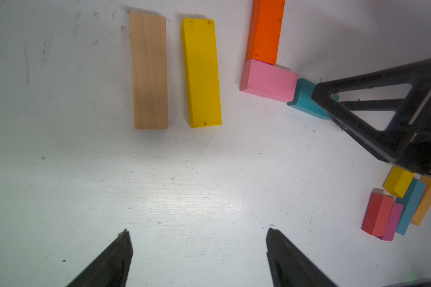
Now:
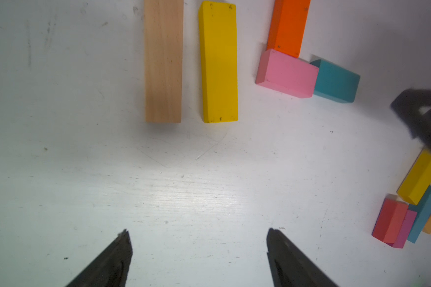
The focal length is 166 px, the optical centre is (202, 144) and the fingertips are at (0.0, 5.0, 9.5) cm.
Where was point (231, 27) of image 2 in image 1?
[211, 40]
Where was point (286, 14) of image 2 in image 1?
[261, 26]
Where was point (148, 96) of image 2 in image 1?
[136, 105]
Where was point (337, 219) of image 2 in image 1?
[326, 215]
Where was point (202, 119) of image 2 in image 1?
[188, 124]
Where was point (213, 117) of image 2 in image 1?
[198, 122]
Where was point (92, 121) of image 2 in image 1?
[85, 130]
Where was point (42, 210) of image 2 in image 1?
[40, 215]
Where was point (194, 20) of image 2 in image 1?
[176, 35]
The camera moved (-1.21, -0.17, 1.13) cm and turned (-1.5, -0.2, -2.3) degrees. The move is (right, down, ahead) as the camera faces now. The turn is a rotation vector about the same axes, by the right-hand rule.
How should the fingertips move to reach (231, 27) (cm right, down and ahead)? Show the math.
Same point in image 1: (211, 40)
Lens distortion: small
Corrected for the turn = (211, 40) rotated by (1.5, 0.2, 2.3) degrees = (216, 34)
Disparity in x = 216 - 231 = -15 px
Pixels from centre = 216 - 202 = 14 px
Depth = (focal length * move right - pixels from centre * move ahead) / disparity = (166 * (-1.21) - 14 * 1.13) / (-15) = (-200.86 - 15.82) / (-15) = -216.68 / (-15) = 14.4 cm
Right of the camera ≈ 2.5 cm
Down from the camera ≈ -9.6 cm
From the fingertips = (right, down, depth) - fingertips = (2.5, -9.6, 14.4) - (0.0, 5.0, 9.5) = (2.5, -14.6, 4.9) cm
Between the fingers? no
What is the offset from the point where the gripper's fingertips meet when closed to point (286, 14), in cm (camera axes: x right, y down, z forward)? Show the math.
Same point in image 1: (261, 26)
Lens distortion: small
Corrected for the turn = (261, 26) rotated by (1.5, 0.2, 2.3) degrees = (268, 22)
Disparity in x = 268 - 286 = -18 px
Pixels from centre = 268 - 202 = 66 px
Depth = (focal length * move right - pixels from centre * move ahead) / disparity = (166 * (-1.21) - 66 * 1.13) / (-18) = (-200.86 - 74.58) / (-18) = -275.44 / (-18) = 15.3 cm
Right of the camera ≈ 7.7 cm
Down from the camera ≈ -11.3 cm
From the fingertips = (right, down, depth) - fingertips = (7.7, -11.3, 15.3) - (0.0, 5.0, 9.5) = (7.7, -16.3, 5.8) cm
Between the fingers? no
